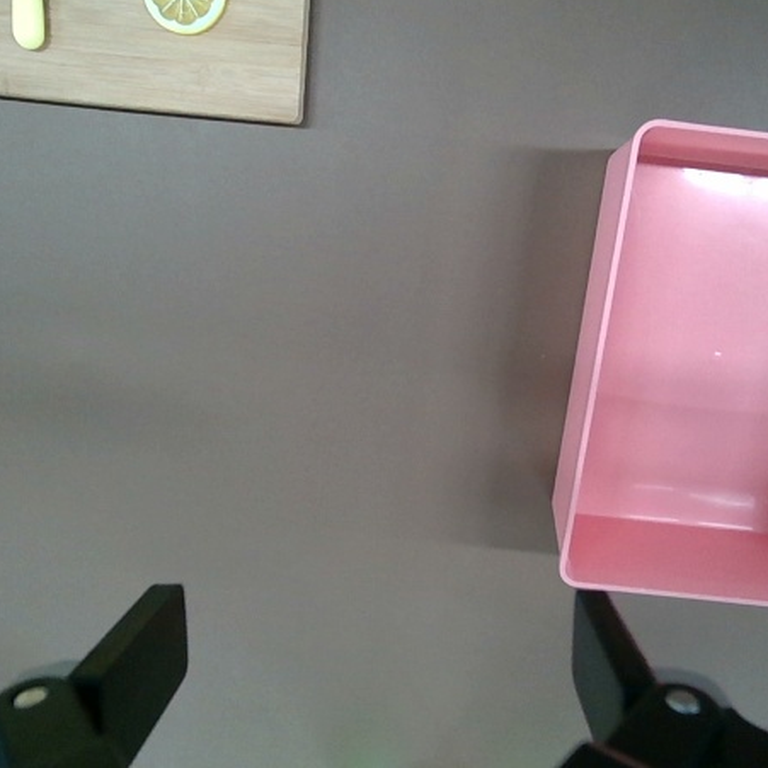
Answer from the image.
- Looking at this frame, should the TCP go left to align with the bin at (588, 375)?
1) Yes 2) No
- 2
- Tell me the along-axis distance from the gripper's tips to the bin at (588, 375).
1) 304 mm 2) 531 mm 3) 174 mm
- 1
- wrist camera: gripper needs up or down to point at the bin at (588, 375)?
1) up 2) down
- 1
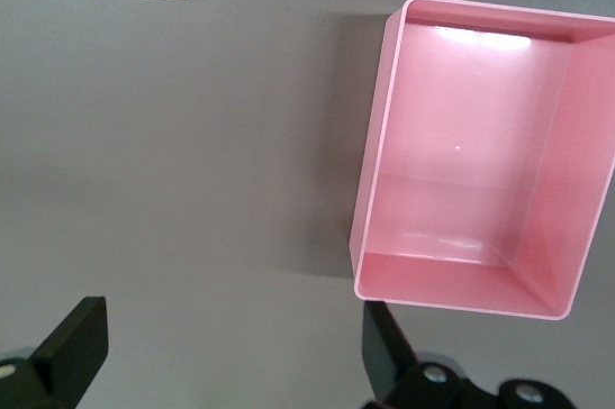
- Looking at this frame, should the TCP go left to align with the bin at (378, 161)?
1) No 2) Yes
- 1
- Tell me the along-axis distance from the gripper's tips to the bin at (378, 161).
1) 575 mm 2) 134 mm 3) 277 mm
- 3
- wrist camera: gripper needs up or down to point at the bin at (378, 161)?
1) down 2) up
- 2
